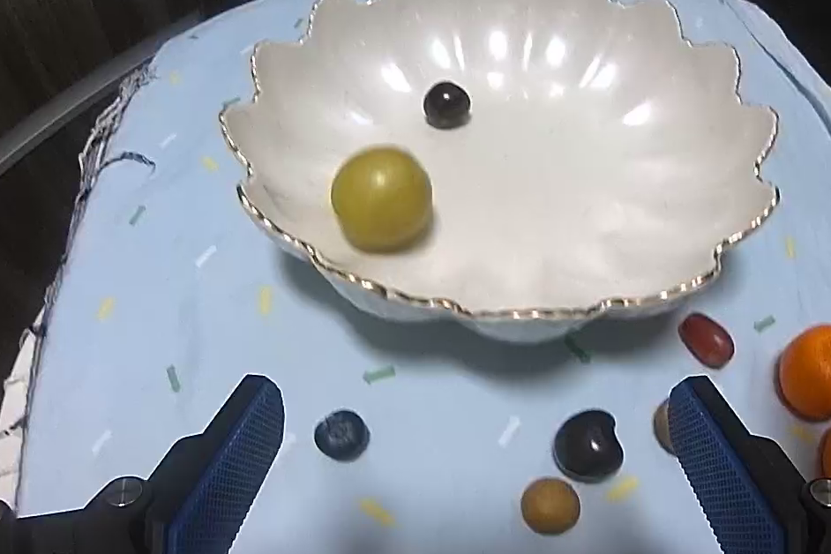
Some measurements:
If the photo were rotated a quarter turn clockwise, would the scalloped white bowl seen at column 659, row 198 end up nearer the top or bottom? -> bottom
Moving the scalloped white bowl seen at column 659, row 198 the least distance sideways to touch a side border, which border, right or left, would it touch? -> right
